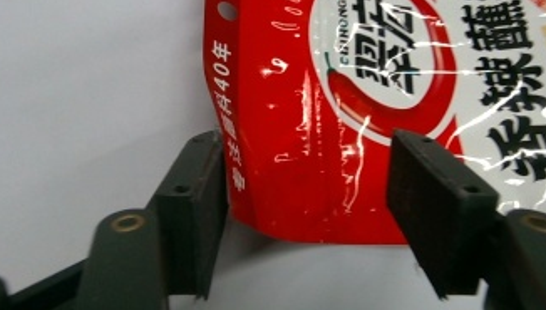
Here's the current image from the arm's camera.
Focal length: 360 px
ok so the red sauce packet at (382, 79) and point (262, 131), which one is further away from the camera in this shot
Tell me briefly.

the red sauce packet at (382, 79)

Estimate the distance from the camera to point (499, 77). Roughly is fine. Answer in a sentence.

I'd say 15 centimeters.

If I'm looking through this camera, how far away is point (498, 252)? Roughly is fine. Tell me briefly.

Depth: 7 centimeters.

What's the distance between point (52, 37) and the red sauce packet at (382, 79)? Roughly is fine. Tell me briefly.

13 centimeters or so.

Which is closest to the camera between point (354, 200) and point (391, 161)? Answer in a sentence.

It looks like point (391, 161) is nearer.

